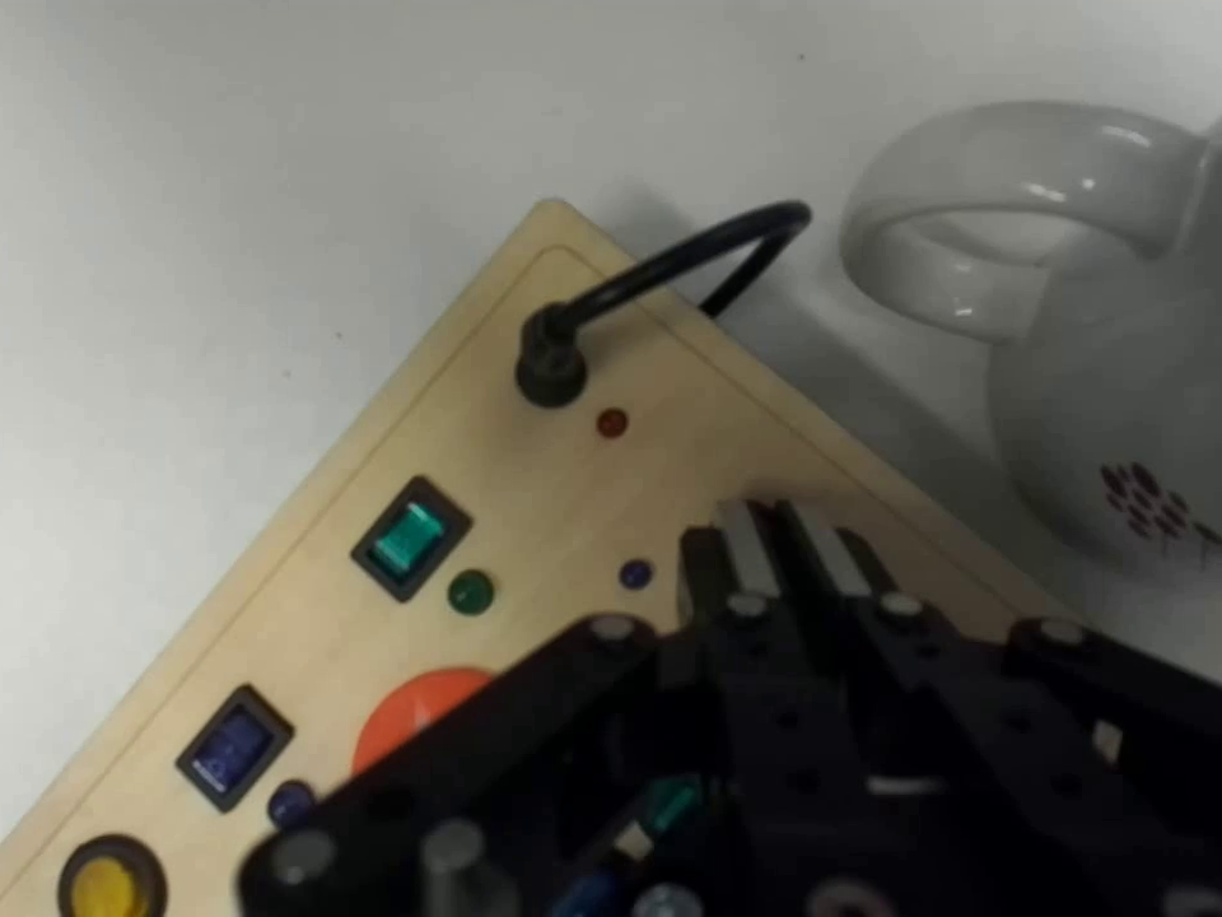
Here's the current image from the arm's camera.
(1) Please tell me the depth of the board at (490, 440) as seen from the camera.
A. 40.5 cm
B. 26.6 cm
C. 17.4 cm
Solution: C
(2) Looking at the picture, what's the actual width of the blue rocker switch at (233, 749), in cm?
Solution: 1.4 cm
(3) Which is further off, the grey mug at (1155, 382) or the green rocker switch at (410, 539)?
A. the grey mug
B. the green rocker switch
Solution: B
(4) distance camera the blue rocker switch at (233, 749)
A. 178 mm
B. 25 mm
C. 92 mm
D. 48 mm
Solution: A
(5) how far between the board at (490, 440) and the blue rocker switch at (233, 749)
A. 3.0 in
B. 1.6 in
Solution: A
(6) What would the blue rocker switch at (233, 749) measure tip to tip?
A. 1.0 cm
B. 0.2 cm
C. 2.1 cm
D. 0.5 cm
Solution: C
